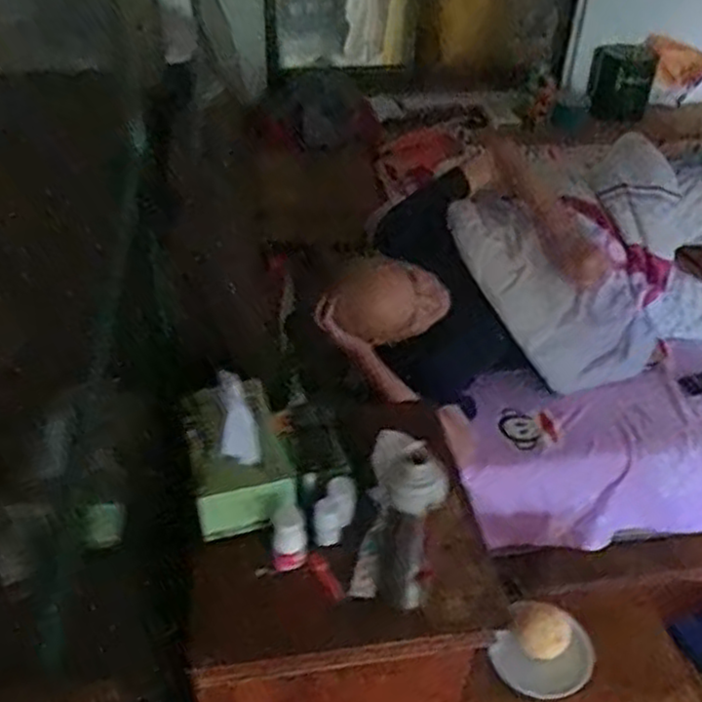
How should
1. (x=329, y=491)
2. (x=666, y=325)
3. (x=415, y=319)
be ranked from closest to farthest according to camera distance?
(x=329, y=491) < (x=415, y=319) < (x=666, y=325)

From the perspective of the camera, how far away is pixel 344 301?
4.770 feet

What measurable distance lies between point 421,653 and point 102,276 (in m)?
0.70

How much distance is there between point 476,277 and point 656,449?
50.1cm

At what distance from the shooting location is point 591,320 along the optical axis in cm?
158.4

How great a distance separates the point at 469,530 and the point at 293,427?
293 millimetres

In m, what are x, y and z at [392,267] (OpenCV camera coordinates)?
(0.082, -0.166, 1.474)

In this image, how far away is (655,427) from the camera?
152.9 centimetres

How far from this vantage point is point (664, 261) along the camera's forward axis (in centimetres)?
172.6

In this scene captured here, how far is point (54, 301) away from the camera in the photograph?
1.04 m

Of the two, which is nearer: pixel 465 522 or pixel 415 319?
pixel 465 522

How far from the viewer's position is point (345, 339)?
55.67 inches

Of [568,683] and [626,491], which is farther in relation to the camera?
[626,491]

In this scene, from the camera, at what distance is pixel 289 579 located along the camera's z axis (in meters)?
0.94

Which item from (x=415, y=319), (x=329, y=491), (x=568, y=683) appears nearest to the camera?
(x=329, y=491)

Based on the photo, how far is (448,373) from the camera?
1.55 m

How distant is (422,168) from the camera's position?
2330mm

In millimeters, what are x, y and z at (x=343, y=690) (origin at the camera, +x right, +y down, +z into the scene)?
(-9, 424, 926)

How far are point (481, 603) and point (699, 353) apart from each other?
1108 millimetres

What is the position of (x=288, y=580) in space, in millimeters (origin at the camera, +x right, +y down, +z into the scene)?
(-79, 290, 937)

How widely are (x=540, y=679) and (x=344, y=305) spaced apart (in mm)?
730

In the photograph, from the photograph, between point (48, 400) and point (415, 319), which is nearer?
point (48, 400)

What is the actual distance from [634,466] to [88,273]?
1.07 meters
